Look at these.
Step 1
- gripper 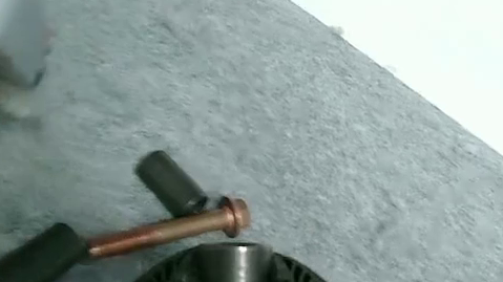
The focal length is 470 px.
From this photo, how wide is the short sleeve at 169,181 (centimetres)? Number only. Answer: 1.8
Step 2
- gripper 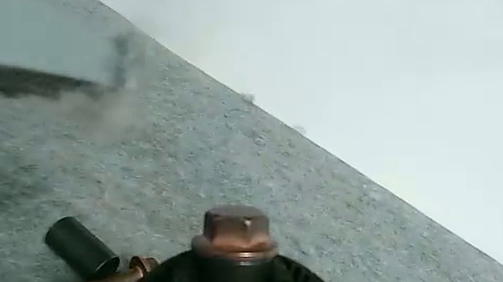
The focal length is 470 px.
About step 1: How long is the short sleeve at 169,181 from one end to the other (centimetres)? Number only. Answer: 3.7
